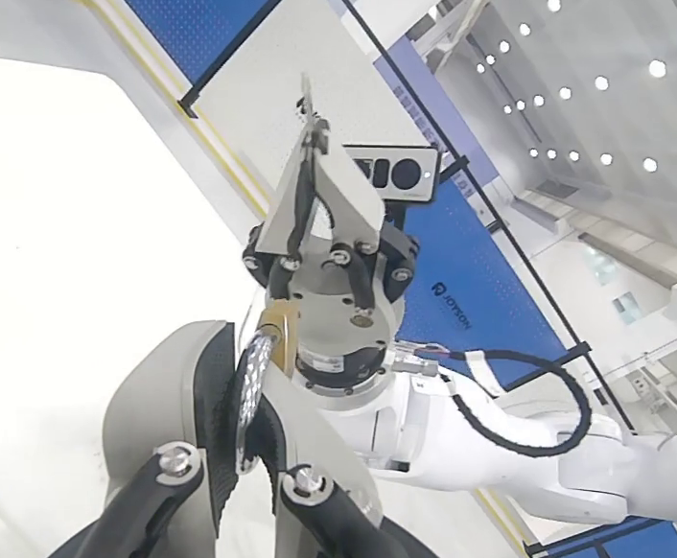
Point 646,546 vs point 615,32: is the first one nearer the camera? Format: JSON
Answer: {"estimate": true}
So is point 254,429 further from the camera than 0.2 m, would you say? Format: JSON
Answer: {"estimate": false}
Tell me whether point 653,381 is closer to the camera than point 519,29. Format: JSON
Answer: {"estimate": true}
